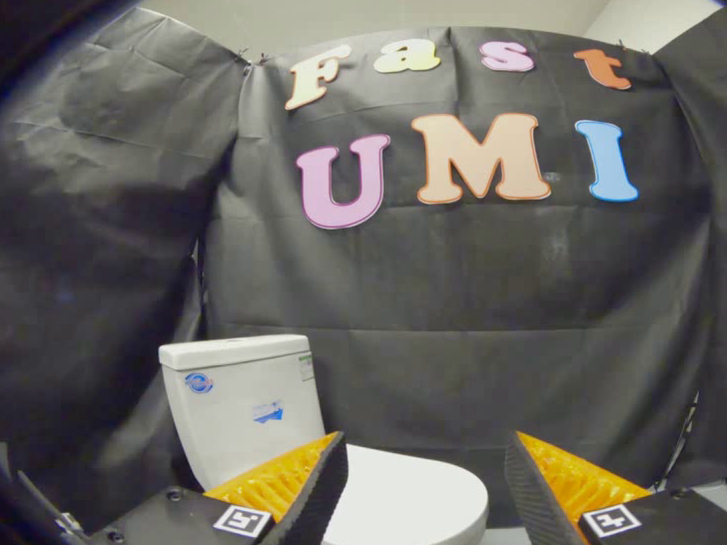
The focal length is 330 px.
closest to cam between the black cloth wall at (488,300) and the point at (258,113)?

the black cloth wall at (488,300)

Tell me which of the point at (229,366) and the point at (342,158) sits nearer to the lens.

the point at (229,366)

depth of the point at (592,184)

0.673 m

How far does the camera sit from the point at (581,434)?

0.619 m

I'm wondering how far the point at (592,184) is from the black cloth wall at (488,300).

0.462 m

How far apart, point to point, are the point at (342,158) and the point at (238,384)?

0.744 m

